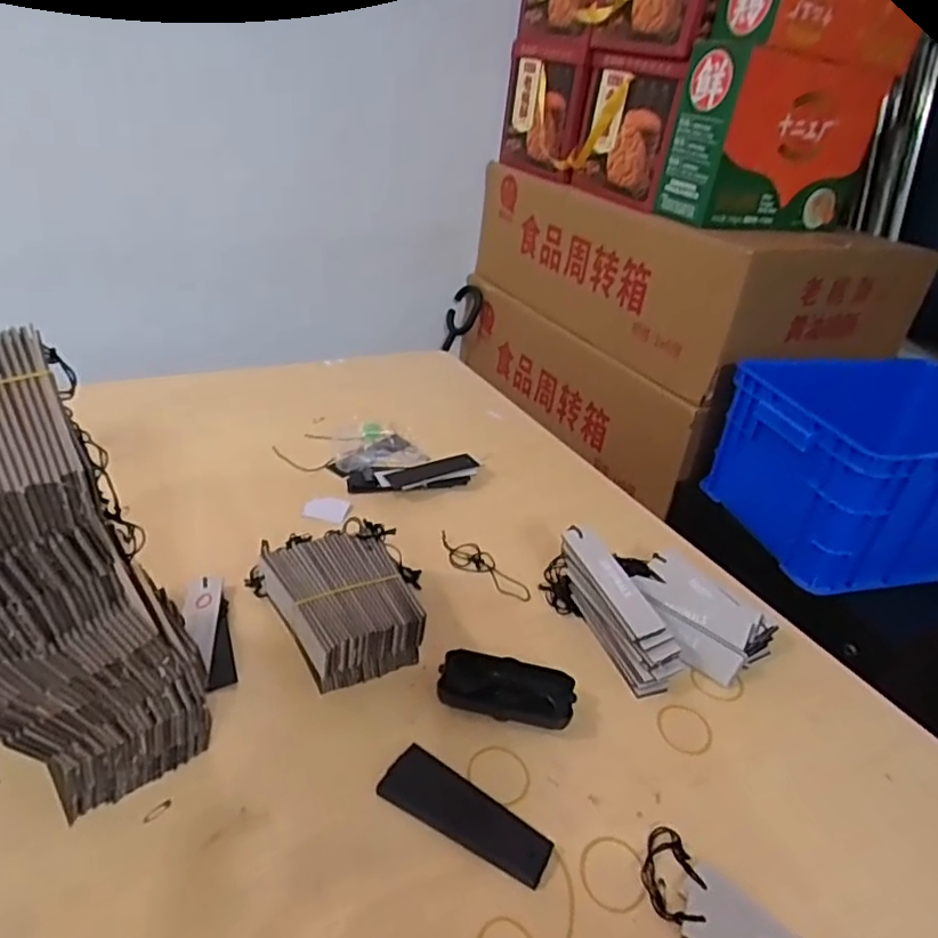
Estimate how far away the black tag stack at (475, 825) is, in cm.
47.7
